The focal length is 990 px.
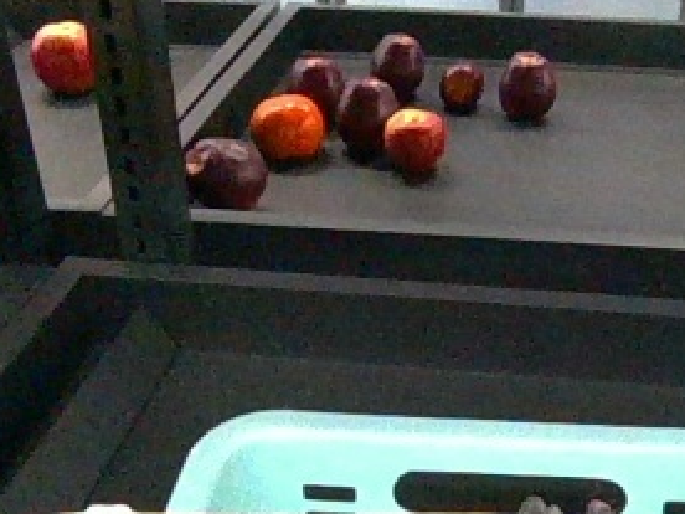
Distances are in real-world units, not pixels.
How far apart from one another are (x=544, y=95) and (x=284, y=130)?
1.145 ft

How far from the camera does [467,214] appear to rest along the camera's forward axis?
108.2 centimetres

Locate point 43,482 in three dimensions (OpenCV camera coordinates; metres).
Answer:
(-0.200, 0.153, 0.691)

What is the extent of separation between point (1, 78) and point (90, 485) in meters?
0.356

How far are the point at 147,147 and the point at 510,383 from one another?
34.5 cm

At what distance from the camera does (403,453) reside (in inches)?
17.73

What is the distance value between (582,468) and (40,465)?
1.344 feet

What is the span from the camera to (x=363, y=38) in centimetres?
155.9

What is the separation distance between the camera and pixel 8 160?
888 millimetres

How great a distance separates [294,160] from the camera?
4.054 feet

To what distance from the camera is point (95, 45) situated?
77.8cm

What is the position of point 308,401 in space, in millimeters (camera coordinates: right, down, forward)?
(-25, 114, 790)

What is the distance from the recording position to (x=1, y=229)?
0.890 metres

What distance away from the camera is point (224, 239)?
93.7 cm

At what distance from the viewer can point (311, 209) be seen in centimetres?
111.6

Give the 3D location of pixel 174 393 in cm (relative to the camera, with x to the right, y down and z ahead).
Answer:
(-13.1, 11.0, 80.8)
